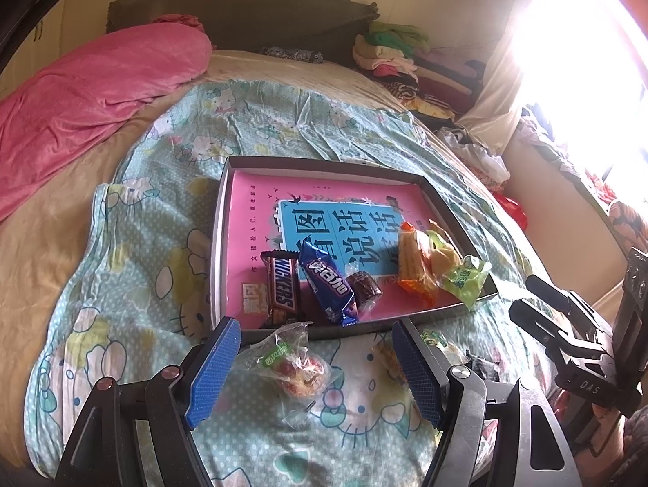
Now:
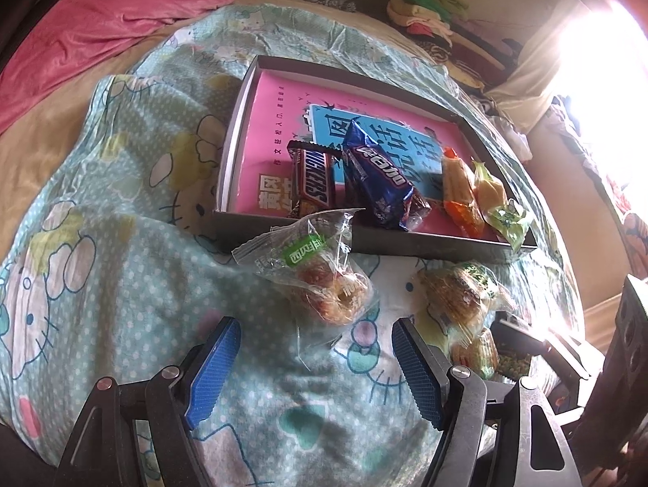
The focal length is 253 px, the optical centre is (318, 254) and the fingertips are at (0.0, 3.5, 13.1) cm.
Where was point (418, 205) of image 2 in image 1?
[369, 294]
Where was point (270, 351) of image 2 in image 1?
[264, 417]
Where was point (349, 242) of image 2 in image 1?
[306, 343]
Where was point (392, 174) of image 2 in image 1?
[337, 284]
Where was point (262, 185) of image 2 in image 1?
[245, 292]
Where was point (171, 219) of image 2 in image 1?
[180, 328]
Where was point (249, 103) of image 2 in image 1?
[225, 216]
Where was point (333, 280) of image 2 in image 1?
[296, 373]
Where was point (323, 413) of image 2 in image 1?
[306, 456]
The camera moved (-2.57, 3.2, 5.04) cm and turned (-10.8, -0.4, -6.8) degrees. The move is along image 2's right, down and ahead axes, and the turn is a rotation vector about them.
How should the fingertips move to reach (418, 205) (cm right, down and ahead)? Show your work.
In image 1: (369, 294)
Lens distortion: too large to triangulate
Estimated depth ≈ 16.1 cm
Right of the camera ≈ 6.8 cm
Down from the camera ≈ -3.4 cm
From the fingertips = (right, down, depth) - fingertips = (6.8, -3.4, 16.1) - (0.0, 3.5, 13.1) = (6.8, -6.9, 3.0) cm
Between the fingers? no
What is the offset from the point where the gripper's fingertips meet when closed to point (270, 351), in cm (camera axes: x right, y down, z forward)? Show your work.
In image 1: (264, 417)
Lens distortion: too large to triangulate
Estimated depth ≈ 12.1 cm
Right of the camera ≈ -2.5 cm
Down from the camera ≈ 4.9 cm
From the fingertips = (right, down, depth) - fingertips = (-2.5, 4.9, 12.1) - (0.0, 3.5, 13.1) = (-2.5, 1.4, -1.0) cm
Between the fingers? maybe
